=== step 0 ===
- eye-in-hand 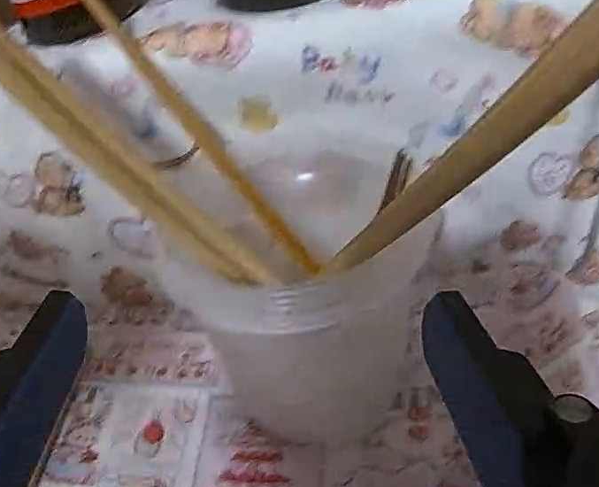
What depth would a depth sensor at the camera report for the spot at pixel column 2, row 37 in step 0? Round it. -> 14 centimetres
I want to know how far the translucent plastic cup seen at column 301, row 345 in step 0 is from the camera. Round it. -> 17 centimetres
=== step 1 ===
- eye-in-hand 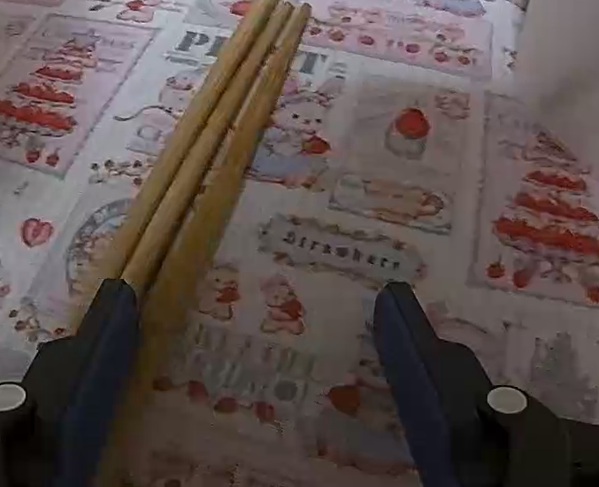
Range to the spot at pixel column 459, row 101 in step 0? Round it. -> 21 centimetres
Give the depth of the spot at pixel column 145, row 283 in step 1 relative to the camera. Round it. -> 14 centimetres
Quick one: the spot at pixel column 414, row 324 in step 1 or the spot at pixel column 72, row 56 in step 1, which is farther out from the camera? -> The spot at pixel column 72, row 56 in step 1
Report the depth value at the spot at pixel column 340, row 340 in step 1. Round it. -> 13 centimetres
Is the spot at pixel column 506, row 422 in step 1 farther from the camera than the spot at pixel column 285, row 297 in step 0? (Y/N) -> N
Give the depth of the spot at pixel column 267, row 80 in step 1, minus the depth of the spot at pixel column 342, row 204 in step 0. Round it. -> -5 centimetres
